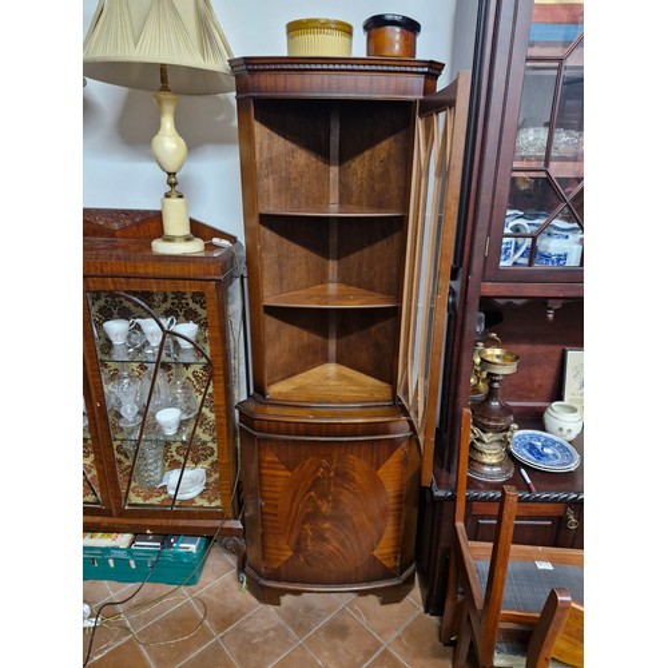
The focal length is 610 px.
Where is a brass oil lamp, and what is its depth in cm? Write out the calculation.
Position in the image: (493, 420)
Opposite edges: (488, 480), (497, 348)
Size in the image = sqrt((497 - 488)**2 + (480 - 348)**2) = 132 px
Real size ~ 41.4 cm
Distance from the camera = focal length * real size / size in the image = 610 * 41.4 / 132 = 191.3 cm
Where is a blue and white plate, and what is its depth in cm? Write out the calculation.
Position in the image: (544, 450)
Opposite edges: (513, 441), (579, 462)
Size in the image = sqrt((579 - 513)**2 + (462 - 441)**2) = 69 px
Real size ~ 22.6 cm
Distance from the camera = focal length * real size / size in the image = 610 * 22.6 / 69 = 199.8 cm
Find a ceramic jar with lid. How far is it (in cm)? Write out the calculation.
Position in the image: (390, 35)
Opposite edges: (365, 32), (416, 38)
Size in the image = sqrt((416 - 365)**2 + (38 - 32)**2) = 51 px
Real size ~ 13.8 cm
Distance from the camera = focal length * real size / size in the image = 610 * 13.8 / 51 = 165.1 cm
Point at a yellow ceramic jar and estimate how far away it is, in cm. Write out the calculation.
Position in the image: (318, 38)
Opposite edges: (287, 36), (352, 39)
Size in the image = sqrt((352 - 287)**2 + (39 - 36)**2) = 65 px
Real size ~ 17.2 cm
Distance from the camera = focal length * real size / size in the image = 610 * 17.2 / 65 = 161.4 cm
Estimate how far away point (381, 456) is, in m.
1.865
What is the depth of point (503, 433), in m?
1.916
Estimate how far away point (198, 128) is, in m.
2.058
